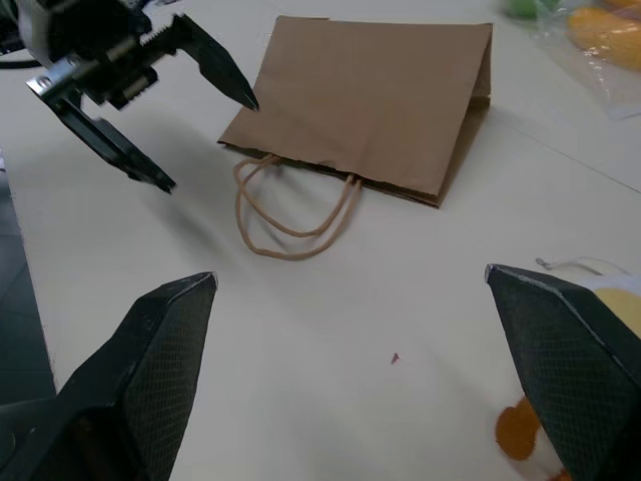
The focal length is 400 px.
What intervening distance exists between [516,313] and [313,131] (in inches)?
10.62

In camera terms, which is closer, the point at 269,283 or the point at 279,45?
the point at 269,283

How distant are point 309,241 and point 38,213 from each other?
0.234 m

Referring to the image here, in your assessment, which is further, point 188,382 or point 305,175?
point 305,175

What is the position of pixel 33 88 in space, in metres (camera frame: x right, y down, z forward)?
(-0.148, -0.080, 0.204)

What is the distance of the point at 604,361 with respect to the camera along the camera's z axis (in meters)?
0.062

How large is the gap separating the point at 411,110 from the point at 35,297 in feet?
1.013

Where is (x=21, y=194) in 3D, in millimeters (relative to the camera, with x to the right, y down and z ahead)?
(-259, -41, 343)

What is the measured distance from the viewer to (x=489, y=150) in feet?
1.011

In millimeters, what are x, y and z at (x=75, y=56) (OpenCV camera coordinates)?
(-131, -101, 212)

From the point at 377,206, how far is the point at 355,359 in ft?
0.383

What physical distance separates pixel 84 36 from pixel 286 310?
18.8cm

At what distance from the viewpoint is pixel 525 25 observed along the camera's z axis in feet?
1.405

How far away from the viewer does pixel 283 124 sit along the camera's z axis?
1.128ft

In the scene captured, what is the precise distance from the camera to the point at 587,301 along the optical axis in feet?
0.236

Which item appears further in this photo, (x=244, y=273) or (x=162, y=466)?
(x=244, y=273)

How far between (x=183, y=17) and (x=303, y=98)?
0.136 meters

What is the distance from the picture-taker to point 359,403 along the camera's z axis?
0.643 ft

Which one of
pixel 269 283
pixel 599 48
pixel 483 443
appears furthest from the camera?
pixel 599 48

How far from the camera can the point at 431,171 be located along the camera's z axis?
28.6cm

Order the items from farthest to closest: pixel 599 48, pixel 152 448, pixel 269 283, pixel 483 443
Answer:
pixel 599 48 > pixel 269 283 > pixel 483 443 > pixel 152 448

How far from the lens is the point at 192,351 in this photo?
0.085 metres

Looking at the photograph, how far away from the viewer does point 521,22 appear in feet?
1.426
